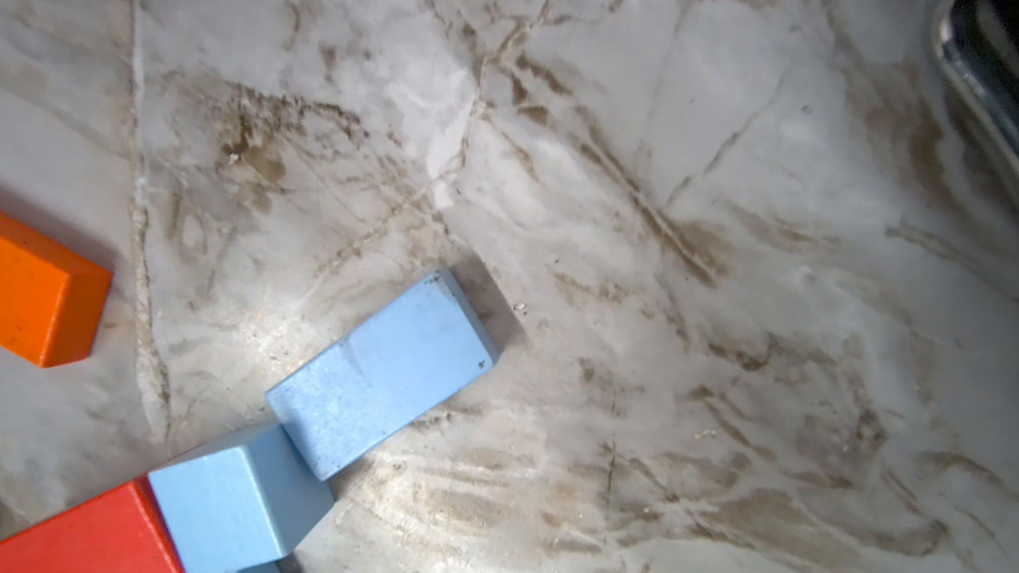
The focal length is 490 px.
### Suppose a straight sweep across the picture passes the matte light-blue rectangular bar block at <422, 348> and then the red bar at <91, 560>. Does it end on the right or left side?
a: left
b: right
a

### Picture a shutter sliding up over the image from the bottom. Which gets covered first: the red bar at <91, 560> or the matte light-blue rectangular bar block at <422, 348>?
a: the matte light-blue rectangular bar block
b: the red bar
b

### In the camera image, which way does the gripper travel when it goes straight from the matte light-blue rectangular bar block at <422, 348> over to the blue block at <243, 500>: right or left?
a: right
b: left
b

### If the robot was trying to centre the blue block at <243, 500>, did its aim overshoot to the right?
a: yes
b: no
a

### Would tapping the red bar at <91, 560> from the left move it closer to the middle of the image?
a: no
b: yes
b

